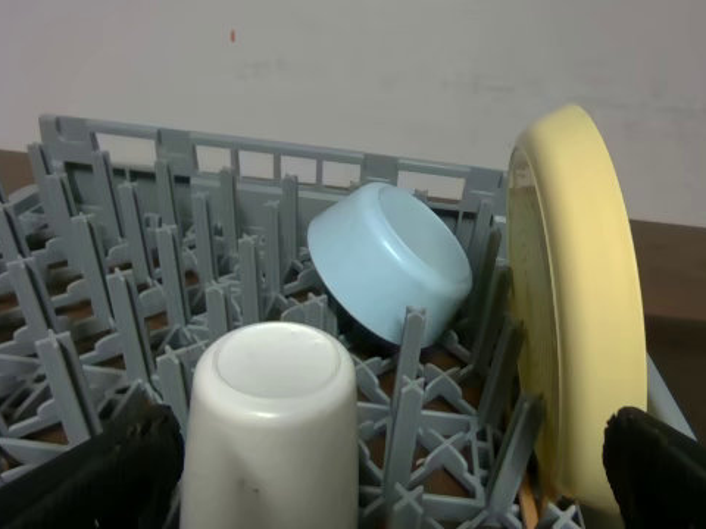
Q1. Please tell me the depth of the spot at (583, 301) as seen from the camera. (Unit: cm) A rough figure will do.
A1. 14 cm

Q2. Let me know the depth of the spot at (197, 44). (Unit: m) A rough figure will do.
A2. 0.54 m

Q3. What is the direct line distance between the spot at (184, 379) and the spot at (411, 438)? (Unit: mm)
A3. 104 mm

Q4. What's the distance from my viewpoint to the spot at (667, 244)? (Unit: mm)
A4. 540 mm

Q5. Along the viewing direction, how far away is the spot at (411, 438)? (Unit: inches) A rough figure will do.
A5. 8 in

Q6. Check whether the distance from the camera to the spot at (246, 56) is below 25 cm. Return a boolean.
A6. false

